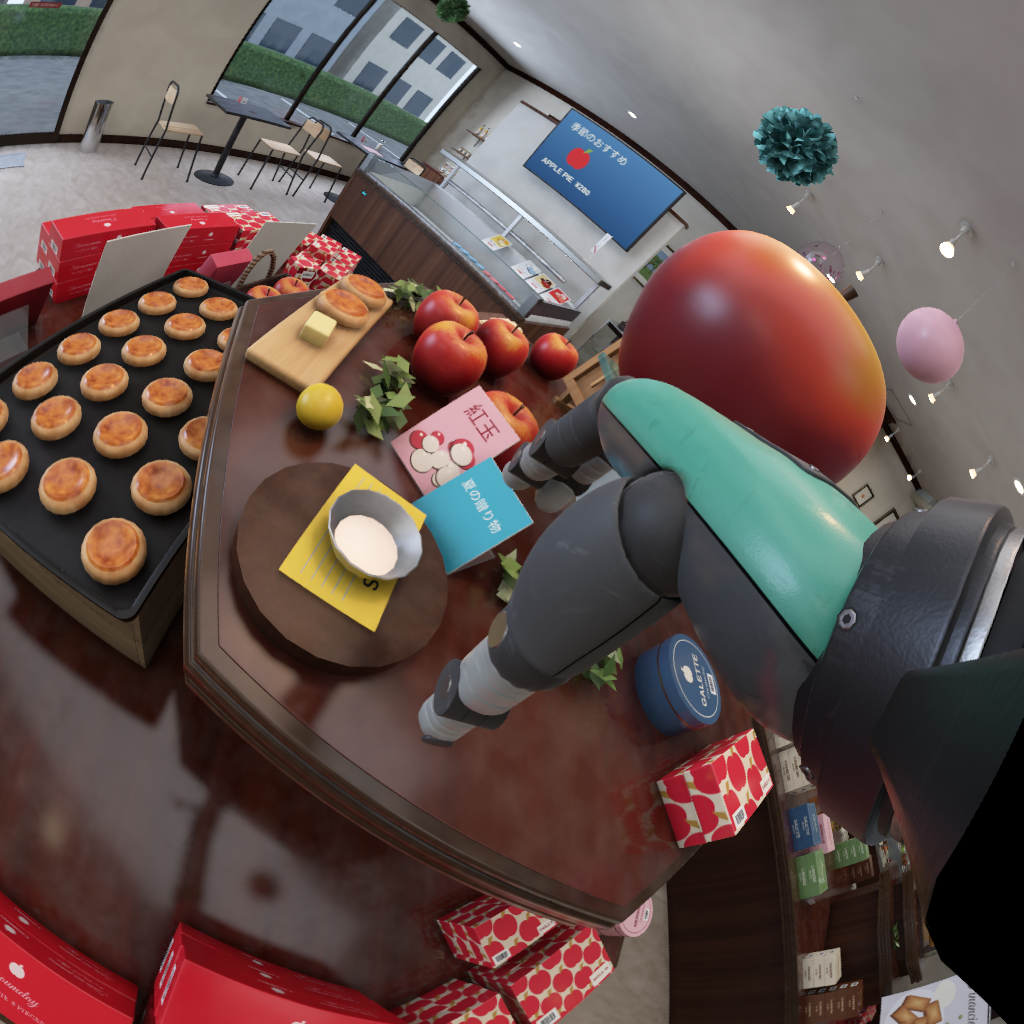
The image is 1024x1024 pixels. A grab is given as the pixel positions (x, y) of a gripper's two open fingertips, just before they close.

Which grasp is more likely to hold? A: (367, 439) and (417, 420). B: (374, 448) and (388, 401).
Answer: B

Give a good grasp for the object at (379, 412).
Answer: [[353, 433], [403, 412]]

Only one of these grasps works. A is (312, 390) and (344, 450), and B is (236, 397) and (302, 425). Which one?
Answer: A

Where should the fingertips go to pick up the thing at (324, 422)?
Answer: [[283, 403], [346, 430]]

